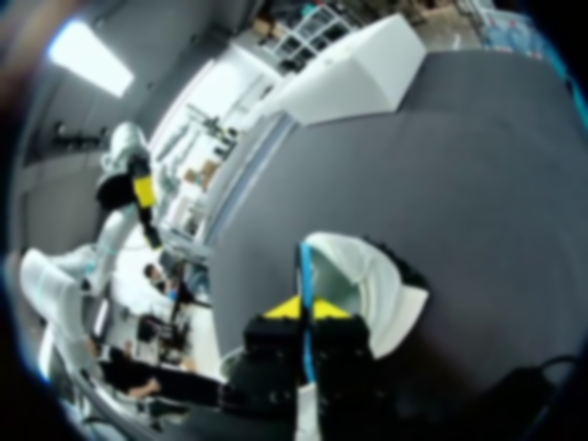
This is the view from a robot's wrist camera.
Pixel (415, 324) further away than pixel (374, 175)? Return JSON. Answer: {"value": false}
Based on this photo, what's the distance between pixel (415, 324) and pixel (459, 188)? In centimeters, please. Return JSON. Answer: {"value_cm": 15.3}
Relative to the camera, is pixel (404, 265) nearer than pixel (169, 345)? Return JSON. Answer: {"value": true}
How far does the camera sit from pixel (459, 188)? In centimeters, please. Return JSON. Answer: {"value_cm": 16.4}
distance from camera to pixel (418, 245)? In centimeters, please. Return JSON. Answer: {"value_cm": 18.2}
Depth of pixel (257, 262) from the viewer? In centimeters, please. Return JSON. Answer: {"value_cm": 42.7}
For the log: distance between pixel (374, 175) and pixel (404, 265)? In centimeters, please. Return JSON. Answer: {"value_cm": 15.9}
